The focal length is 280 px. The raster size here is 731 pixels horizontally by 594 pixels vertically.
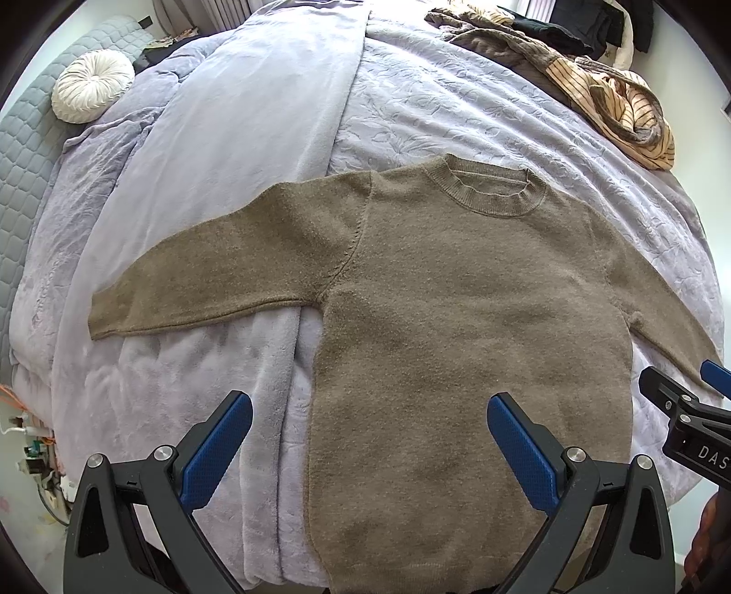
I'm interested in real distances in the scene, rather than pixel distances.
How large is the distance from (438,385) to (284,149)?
0.386 m

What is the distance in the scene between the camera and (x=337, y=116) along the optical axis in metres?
0.382

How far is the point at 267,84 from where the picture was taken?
16.37 inches

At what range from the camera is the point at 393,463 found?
0.833 feet

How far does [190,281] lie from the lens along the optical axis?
31.3 cm

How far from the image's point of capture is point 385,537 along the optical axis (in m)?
0.227

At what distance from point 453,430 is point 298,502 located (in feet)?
0.597

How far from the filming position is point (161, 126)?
41.6 centimetres

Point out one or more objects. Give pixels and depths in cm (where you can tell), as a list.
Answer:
- brown knit sweater (447, 310): 30.4 cm
- lavender quilt (434, 114): 38.7 cm
- round white cushion (91, 87)

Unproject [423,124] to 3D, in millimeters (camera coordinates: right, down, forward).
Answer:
(90, -297, 380)

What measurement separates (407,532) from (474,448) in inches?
4.61

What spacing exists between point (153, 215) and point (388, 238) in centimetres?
38.4

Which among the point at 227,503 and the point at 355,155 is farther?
the point at 355,155

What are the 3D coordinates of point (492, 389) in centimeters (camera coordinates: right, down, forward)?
(13.2, 8.6, 27.0)

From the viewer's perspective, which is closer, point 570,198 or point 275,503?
point 275,503

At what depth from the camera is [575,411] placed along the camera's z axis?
253mm

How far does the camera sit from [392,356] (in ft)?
0.966
